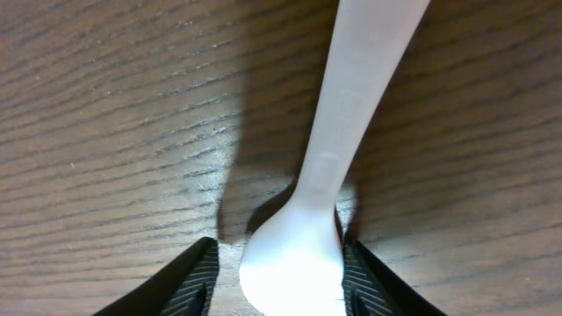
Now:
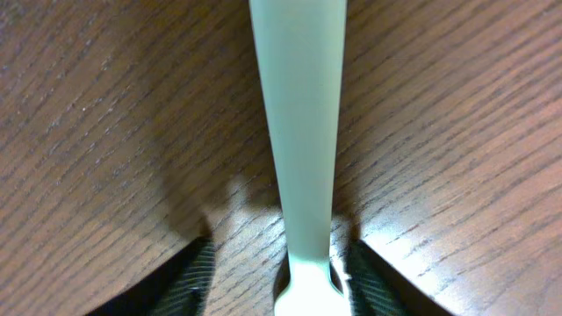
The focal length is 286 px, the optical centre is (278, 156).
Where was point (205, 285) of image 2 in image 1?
on the gripper
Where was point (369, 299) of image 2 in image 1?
on the gripper
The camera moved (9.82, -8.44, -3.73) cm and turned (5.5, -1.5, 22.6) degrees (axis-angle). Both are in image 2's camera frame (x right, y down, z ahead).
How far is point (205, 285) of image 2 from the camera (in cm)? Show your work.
Same point in image 1: it moves with the camera, so can't triangulate
Estimated depth: about 9.0 cm
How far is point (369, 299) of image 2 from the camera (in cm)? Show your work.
Same point in image 1: it moves with the camera, so can't triangulate
Estimated depth: about 7.5 cm
